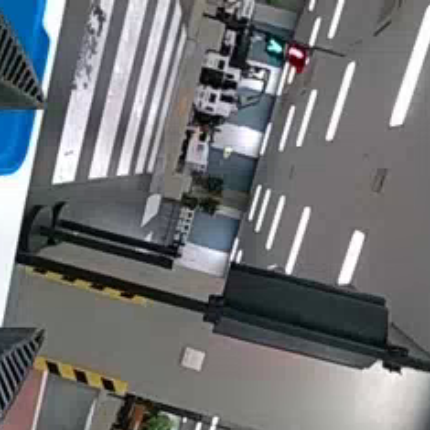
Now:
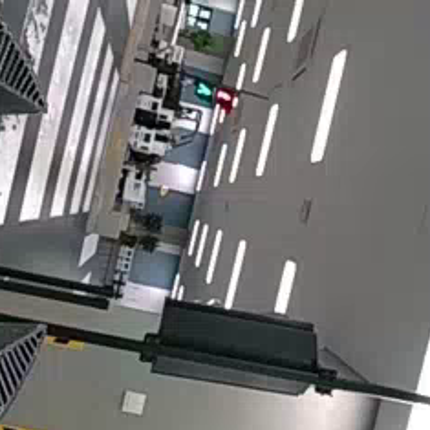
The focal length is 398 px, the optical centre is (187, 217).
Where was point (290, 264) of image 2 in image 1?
[358, 235]
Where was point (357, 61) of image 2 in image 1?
out of view
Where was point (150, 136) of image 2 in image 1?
[216, 96]
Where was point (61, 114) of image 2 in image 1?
[129, 73]
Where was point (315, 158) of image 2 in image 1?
[395, 122]
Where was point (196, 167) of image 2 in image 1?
[261, 129]
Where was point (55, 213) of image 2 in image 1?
[121, 172]
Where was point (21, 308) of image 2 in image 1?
[89, 262]
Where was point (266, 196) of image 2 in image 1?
[335, 162]
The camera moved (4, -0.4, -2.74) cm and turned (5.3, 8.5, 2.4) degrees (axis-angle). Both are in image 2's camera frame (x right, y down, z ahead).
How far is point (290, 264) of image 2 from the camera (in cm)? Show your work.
Match in image 1: (358, 235)
Lens distortion: small
Without the rotation = (358, 235) rotated by (-5.3, -8.5, -2.4) degrees = (294, 265)
Disparity in x = 294 − 290 = 4 px, too small to triangulate
Depth by eye ≈ 433.2 cm
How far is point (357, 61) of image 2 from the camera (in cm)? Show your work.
Match in image 1: out of view, so can't triangulate
Depth by eye ≈ 379.6 cm
